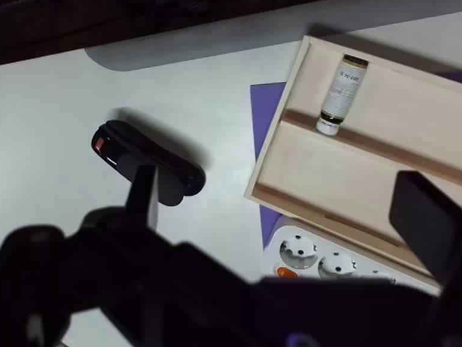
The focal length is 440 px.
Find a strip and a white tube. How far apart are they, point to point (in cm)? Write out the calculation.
Strip: at (274, 263), depth ≈ 47.7 cm
White tube: at (344, 88), depth ≈ 39.4 cm
Gap across the image ≈ 18.8 cm
Depth gap = 47.7 - 39.4 = 8.3 cm
Distance = √(gap across the image² + depth gap²) = √(18.8² + 8.3²) = 20.6 cm
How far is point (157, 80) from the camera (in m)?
0.484
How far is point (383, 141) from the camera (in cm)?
41.8
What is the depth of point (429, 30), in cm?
39.2
